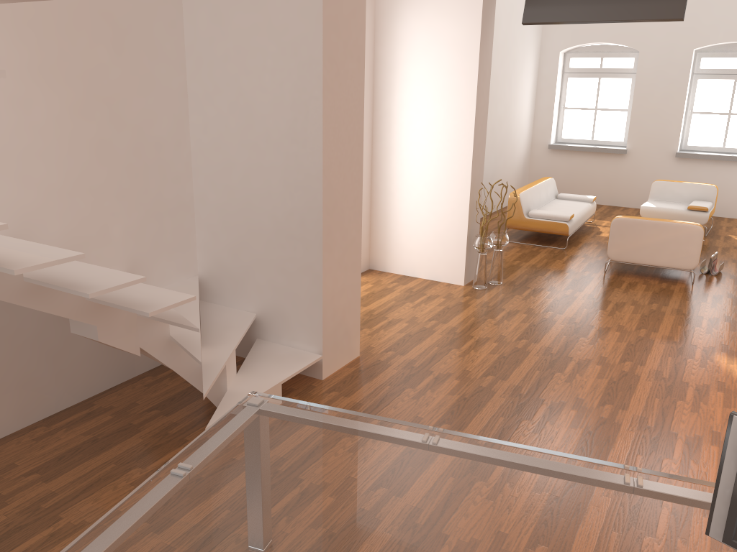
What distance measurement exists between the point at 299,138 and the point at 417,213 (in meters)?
2.79

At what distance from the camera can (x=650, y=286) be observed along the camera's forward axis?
6.70 m

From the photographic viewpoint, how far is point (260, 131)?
4.17m

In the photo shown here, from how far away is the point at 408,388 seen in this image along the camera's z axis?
4.32 meters

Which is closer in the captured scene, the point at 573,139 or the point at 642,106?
the point at 642,106

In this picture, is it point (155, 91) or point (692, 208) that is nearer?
point (155, 91)

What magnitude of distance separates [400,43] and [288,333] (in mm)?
3373

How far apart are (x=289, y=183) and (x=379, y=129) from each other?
8.93ft

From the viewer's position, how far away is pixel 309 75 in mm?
3883

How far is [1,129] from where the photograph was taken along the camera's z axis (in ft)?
11.0

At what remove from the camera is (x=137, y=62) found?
4009 mm

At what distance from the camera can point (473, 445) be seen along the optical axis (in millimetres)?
2259

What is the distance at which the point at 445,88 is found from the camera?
6173 millimetres

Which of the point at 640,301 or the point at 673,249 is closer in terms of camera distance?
the point at 640,301

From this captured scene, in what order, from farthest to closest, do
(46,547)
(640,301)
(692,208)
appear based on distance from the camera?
(692,208) > (640,301) > (46,547)

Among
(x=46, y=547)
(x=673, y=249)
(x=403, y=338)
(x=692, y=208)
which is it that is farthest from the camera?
(x=692, y=208)

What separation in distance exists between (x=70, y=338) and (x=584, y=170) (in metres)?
9.69

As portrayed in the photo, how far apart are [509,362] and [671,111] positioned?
7.73 m

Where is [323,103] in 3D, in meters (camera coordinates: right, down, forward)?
(-0.27, -1.05, 3.89)

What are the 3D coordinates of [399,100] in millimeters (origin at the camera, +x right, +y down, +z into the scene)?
(316, -1776, 6440)

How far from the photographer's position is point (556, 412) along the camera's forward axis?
405 centimetres

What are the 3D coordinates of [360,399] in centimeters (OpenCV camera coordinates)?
(-5, 81, 415)

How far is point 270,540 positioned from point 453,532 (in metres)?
0.51
